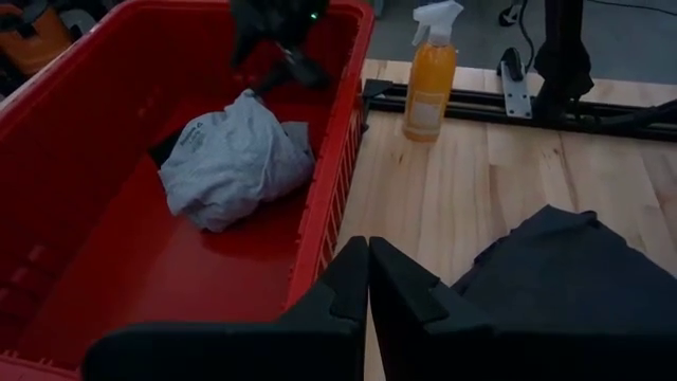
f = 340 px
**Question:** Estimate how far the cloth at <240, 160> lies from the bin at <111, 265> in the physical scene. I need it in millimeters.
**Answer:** 264 millimeters

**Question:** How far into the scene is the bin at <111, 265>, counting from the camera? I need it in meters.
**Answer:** 0.516 meters

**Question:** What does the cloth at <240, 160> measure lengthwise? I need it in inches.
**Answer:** 9.1 inches

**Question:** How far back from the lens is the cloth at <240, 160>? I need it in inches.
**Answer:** 18.6 inches

